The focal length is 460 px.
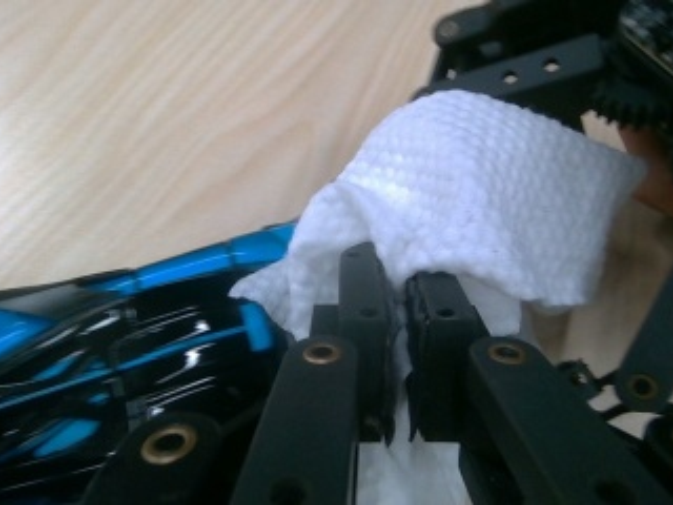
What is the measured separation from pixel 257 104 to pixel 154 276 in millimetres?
104

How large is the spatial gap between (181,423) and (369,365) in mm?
30

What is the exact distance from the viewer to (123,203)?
0.157 meters

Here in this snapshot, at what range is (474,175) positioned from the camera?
0.090 meters

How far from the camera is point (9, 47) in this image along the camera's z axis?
19.4 cm

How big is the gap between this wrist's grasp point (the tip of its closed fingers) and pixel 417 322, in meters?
0.033

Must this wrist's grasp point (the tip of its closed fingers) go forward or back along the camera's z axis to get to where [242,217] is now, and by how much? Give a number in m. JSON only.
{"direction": "forward", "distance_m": 0.044}

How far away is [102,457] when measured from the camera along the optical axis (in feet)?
0.260

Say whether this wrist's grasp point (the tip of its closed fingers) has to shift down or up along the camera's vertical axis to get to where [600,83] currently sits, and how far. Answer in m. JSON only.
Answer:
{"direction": "up", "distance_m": 0.048}

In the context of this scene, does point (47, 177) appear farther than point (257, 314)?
Yes

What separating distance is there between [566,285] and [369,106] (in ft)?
0.420

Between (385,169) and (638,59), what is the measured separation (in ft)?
0.195

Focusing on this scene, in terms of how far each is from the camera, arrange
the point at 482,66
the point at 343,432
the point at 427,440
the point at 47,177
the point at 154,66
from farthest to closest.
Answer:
the point at 154,66, the point at 47,177, the point at 482,66, the point at 427,440, the point at 343,432

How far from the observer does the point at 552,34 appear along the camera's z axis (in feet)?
0.382

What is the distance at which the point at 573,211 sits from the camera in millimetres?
94

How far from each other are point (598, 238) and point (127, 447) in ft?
0.307

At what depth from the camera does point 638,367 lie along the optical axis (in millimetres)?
88

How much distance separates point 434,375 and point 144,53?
19.3 cm

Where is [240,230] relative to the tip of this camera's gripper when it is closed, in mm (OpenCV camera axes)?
(-44, -15, 42)

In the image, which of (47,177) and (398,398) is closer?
(398,398)

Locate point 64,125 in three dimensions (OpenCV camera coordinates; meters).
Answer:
(-0.103, -0.048, 0.173)

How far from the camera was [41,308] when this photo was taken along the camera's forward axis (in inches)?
4.11

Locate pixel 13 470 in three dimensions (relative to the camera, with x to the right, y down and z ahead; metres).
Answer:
(-0.061, 0.041, 0.087)

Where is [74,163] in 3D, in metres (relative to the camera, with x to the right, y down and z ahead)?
(-0.093, -0.032, 0.164)

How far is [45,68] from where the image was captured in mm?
190

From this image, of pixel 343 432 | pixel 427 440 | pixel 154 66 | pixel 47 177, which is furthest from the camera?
pixel 154 66
